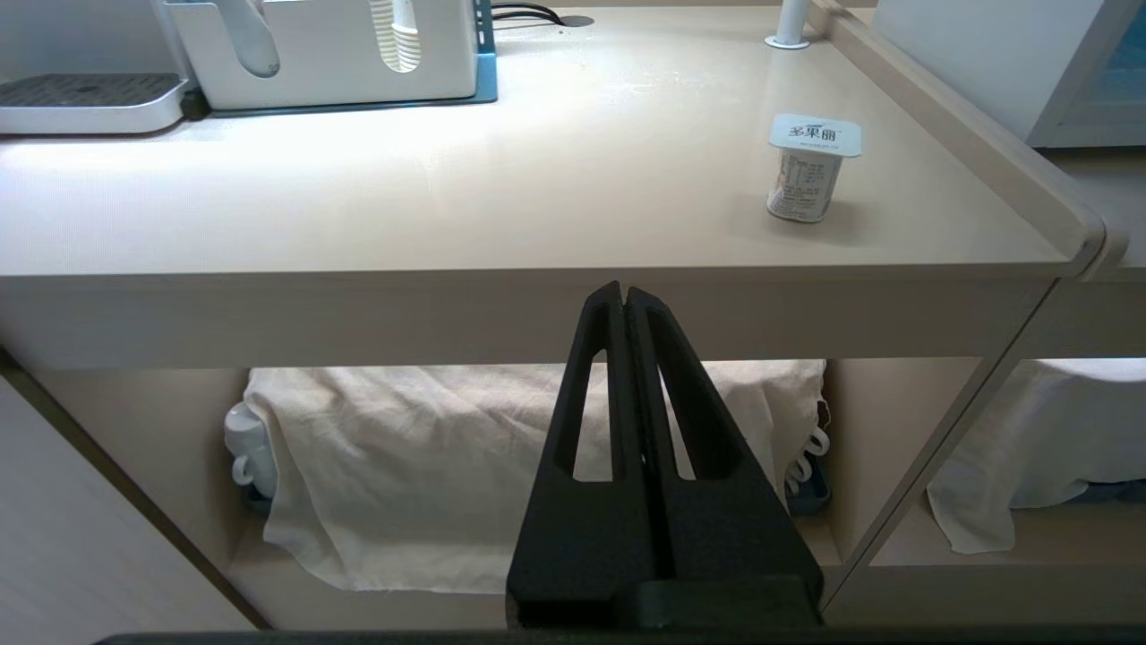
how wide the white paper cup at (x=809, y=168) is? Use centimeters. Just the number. 4.1
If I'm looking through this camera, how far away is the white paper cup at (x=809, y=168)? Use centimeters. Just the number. 41.4
